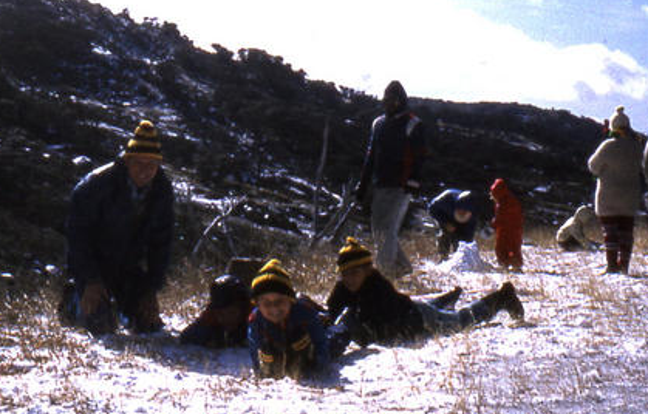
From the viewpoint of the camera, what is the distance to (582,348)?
5.01 m

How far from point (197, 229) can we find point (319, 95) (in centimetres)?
3227

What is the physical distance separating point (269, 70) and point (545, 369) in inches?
2119

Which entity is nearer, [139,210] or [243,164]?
[139,210]

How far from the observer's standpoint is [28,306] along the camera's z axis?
6891 millimetres

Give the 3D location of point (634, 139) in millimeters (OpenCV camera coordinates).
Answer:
(3473, -768, 9580)

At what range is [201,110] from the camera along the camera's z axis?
158ft

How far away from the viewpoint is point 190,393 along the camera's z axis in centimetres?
440

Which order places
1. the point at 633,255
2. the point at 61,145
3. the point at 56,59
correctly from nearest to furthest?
the point at 633,255, the point at 61,145, the point at 56,59

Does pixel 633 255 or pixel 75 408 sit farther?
pixel 633 255

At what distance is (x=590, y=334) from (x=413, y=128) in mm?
3341

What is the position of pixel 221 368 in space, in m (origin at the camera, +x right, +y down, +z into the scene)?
(-0.66, 1.03, 5.39)

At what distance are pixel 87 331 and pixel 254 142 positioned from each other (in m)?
36.9

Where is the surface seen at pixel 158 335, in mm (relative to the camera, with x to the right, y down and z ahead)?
(-1231, 954, 6179)

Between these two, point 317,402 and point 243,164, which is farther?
point 243,164

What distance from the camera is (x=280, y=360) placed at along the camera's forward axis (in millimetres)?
5205

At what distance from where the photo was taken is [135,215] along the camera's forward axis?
6344mm

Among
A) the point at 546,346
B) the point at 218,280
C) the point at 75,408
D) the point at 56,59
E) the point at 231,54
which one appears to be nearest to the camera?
the point at 75,408

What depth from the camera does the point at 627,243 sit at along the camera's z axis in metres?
9.26

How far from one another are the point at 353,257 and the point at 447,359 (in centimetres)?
124

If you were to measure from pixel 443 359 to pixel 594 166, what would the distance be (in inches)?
205

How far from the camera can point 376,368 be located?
5.11 meters

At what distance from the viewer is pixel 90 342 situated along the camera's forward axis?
570 centimetres
